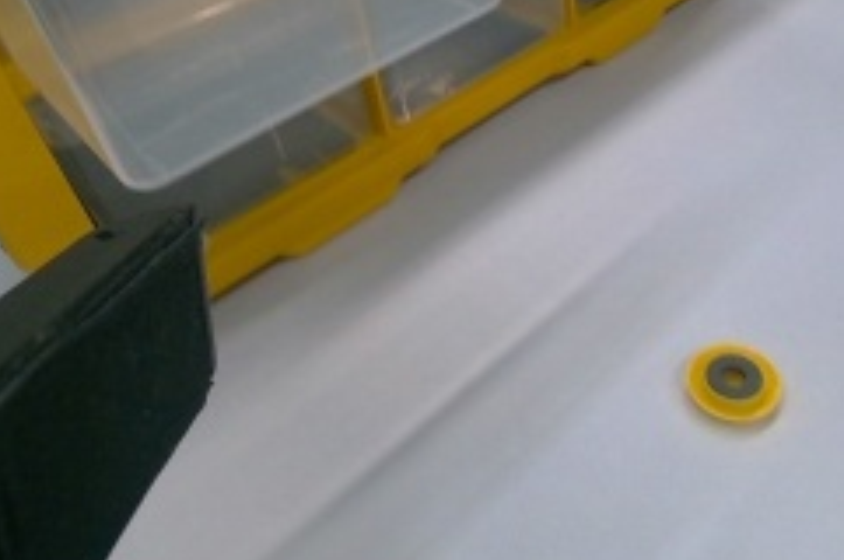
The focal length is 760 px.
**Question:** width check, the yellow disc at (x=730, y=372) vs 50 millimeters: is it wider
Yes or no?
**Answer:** No

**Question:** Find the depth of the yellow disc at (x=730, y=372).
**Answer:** 0.247 meters

